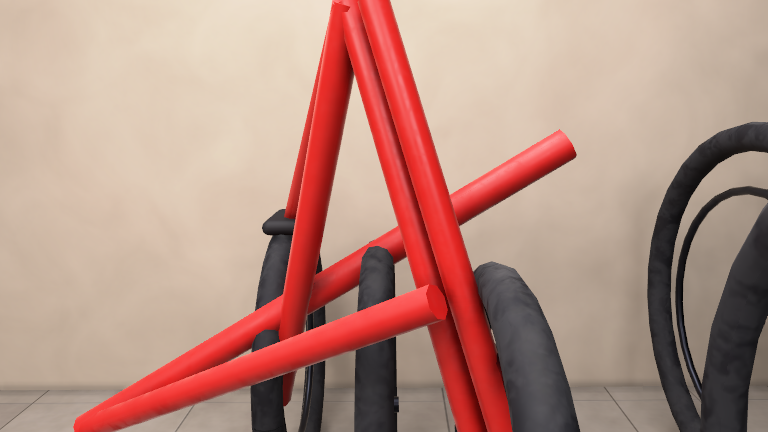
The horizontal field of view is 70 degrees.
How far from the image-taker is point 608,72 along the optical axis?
72.42 inches

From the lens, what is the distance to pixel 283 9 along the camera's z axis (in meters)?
1.83

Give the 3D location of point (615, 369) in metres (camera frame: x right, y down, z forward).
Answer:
(0.857, 0.568, 2.037)

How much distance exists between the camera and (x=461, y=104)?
1.87 metres

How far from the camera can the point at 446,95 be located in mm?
1866

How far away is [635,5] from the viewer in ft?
5.90

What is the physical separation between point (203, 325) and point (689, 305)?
1775 millimetres

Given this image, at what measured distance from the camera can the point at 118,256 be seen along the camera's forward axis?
6.563ft

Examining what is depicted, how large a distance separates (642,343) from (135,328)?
1.87 m

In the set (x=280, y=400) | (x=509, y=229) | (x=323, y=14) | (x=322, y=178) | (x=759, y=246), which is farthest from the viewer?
(x=509, y=229)

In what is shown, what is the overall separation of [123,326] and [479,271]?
1.65 meters

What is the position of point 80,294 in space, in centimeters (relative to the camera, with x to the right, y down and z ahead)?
(-112.0, 29.0, 203.1)

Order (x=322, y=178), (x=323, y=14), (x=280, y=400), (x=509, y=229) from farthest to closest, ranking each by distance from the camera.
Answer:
(x=509, y=229), (x=323, y=14), (x=280, y=400), (x=322, y=178)

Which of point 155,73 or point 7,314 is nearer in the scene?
point 155,73

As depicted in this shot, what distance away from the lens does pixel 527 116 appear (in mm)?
1873

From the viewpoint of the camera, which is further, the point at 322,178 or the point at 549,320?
the point at 549,320

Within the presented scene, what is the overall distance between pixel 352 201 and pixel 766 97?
143.8 cm

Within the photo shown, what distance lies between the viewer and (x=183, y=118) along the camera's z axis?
1.90 metres

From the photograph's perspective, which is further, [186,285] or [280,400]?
[186,285]

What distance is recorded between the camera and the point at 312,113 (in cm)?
109.9

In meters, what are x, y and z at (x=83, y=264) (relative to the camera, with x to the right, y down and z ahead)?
(-1.097, 0.177, 2.009)

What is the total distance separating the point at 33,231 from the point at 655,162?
7.272 ft

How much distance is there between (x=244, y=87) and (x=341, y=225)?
0.58 metres
